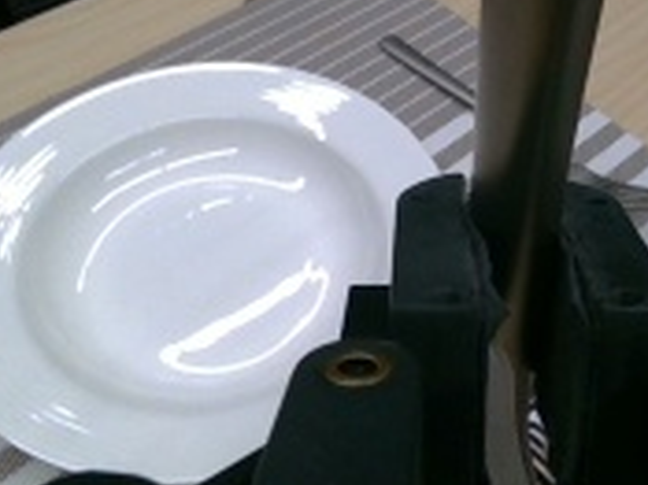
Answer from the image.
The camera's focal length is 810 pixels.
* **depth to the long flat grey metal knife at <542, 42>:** 2.7 in.
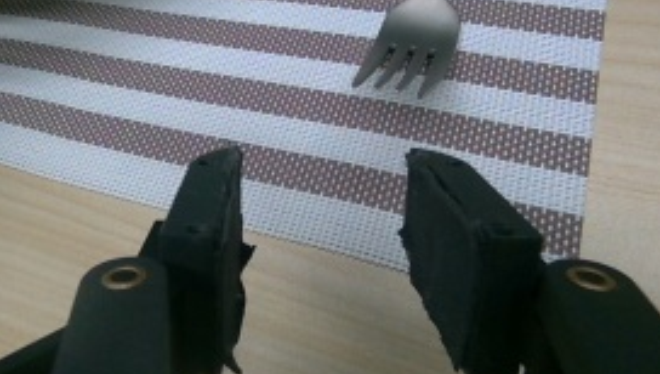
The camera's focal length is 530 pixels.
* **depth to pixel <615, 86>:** 6.0 in.
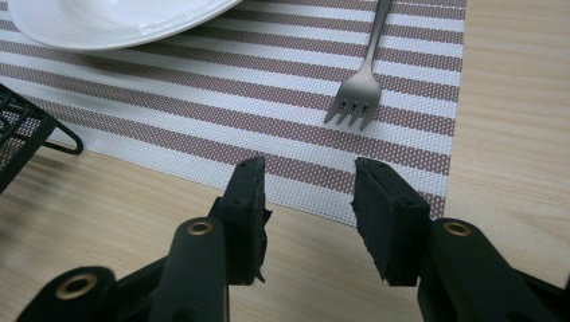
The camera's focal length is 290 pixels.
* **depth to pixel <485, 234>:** 4.9 in.
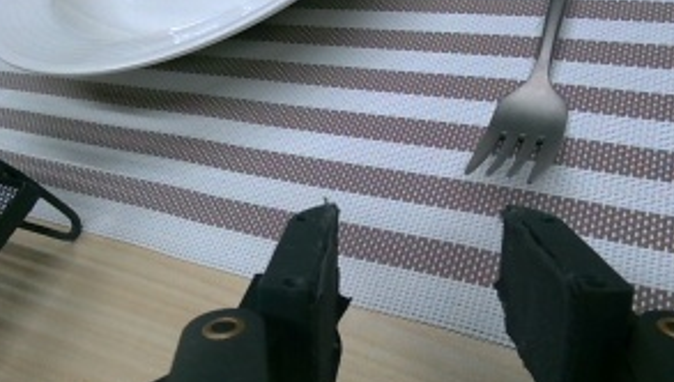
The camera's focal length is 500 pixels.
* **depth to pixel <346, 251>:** 6.1 in.
